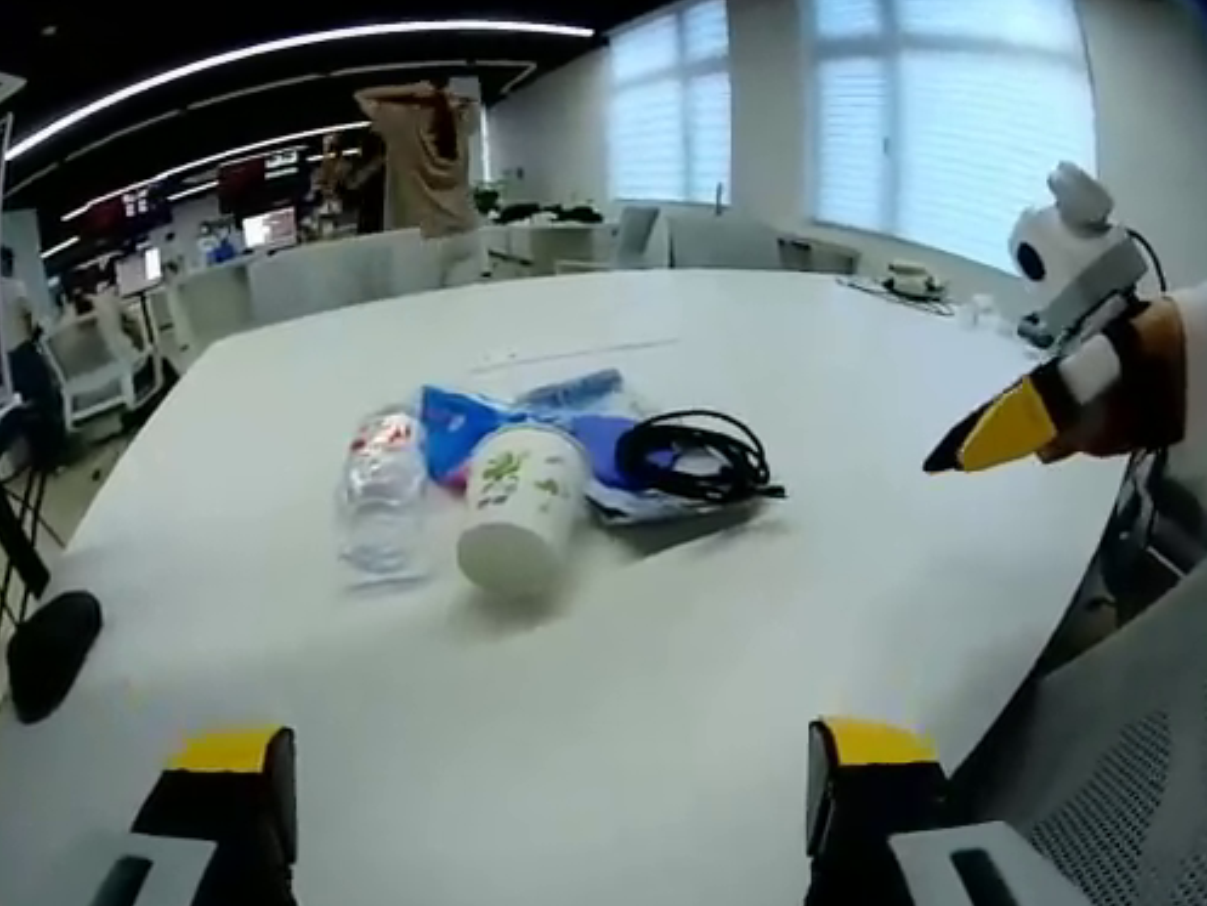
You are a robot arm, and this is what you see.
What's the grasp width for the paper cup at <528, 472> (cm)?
5.7 centimetres.

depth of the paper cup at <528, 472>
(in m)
0.265 metres.

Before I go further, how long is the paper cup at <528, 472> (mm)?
99 millimetres.

